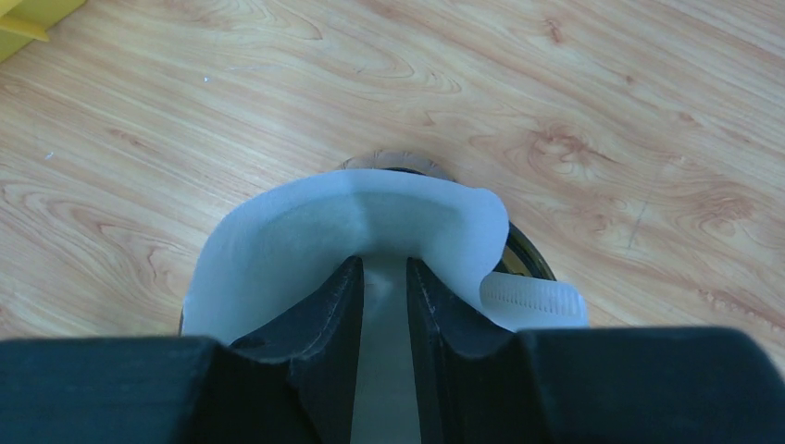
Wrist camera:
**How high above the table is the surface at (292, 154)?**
Roughly 0.000 m.

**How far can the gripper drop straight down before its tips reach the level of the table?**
Roughly 0.124 m.

